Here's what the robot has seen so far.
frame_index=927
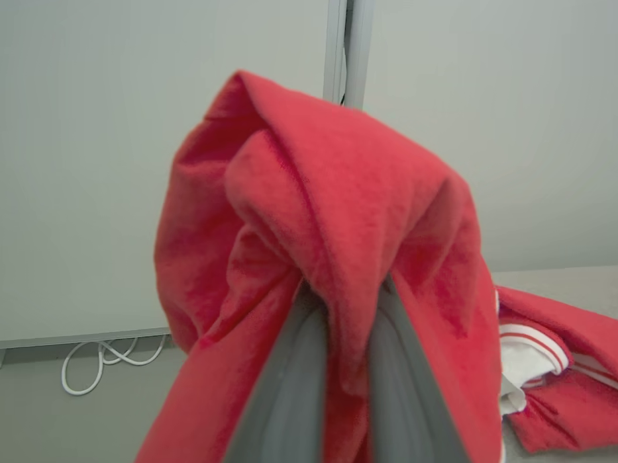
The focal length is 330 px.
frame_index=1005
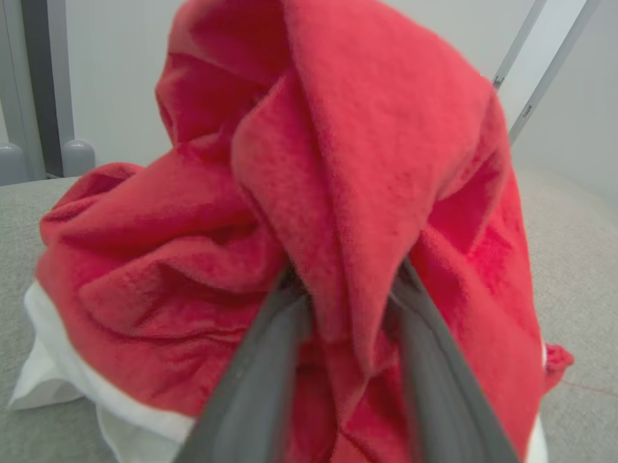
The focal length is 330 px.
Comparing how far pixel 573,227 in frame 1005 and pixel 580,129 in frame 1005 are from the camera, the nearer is pixel 573,227 in frame 1005.
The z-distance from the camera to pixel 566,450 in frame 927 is 0.207 m.
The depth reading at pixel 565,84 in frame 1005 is 0.814 m.
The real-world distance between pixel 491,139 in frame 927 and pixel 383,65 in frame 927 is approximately 0.300 m.
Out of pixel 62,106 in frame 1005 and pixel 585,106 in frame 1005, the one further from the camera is pixel 585,106 in frame 1005.
